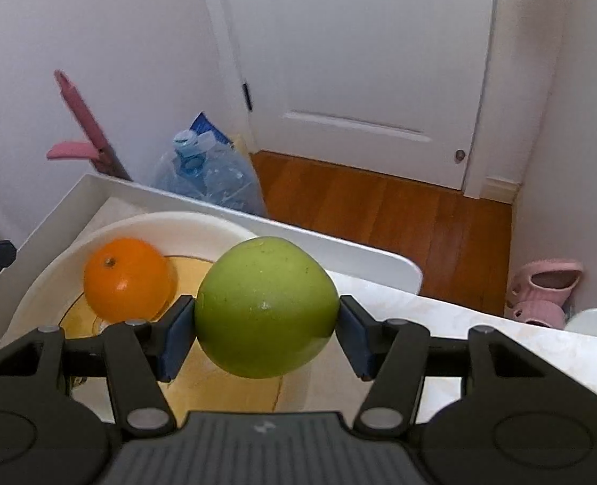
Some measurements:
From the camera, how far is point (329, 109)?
121.5 centimeters

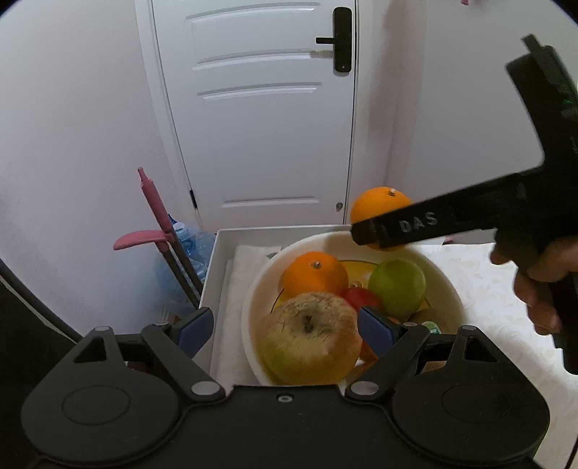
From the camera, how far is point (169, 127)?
98.7 centimeters

